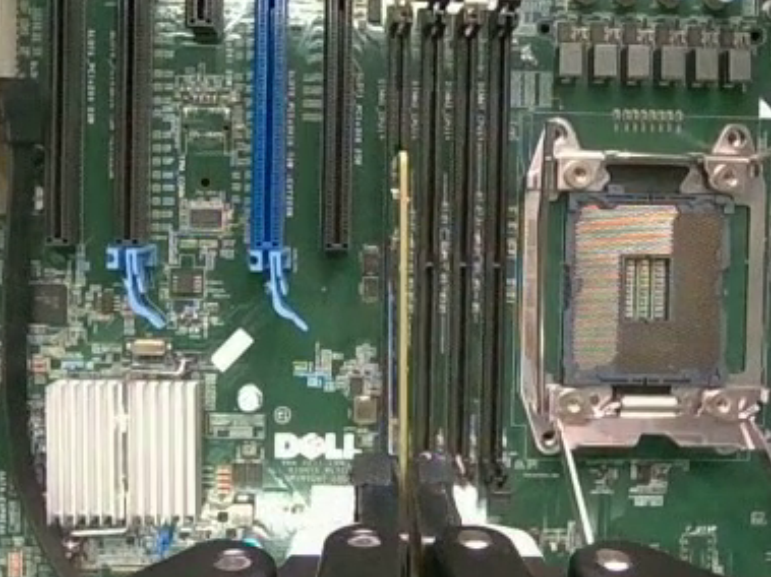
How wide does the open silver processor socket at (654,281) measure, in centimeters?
roughly 7.8 centimeters
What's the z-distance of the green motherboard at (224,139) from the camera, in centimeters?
Maybe 24.4 centimeters.
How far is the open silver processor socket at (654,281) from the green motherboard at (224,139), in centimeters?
Best guess: 13.9 centimeters.
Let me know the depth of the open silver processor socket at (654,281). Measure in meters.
0.248 meters.
